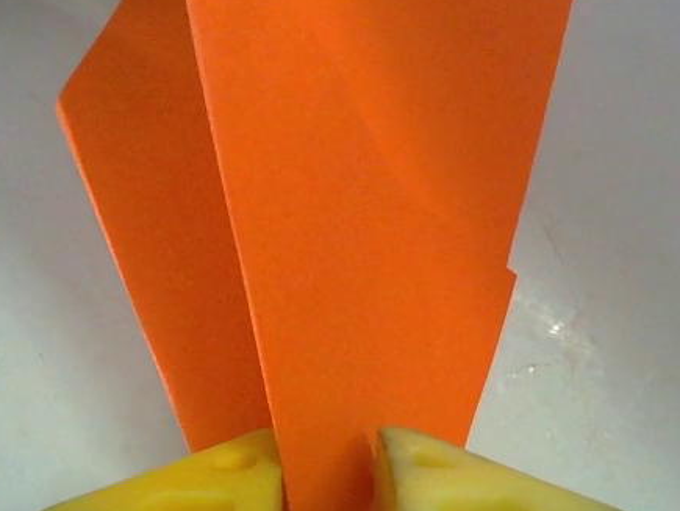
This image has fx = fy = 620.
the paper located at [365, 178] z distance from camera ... 12 cm
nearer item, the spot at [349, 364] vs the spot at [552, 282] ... the spot at [349, 364]
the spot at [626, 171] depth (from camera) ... 14 cm
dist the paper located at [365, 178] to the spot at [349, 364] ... 4 cm
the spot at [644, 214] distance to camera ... 14 cm
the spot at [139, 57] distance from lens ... 13 cm
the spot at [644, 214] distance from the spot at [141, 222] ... 11 cm
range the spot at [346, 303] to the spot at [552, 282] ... 5 cm
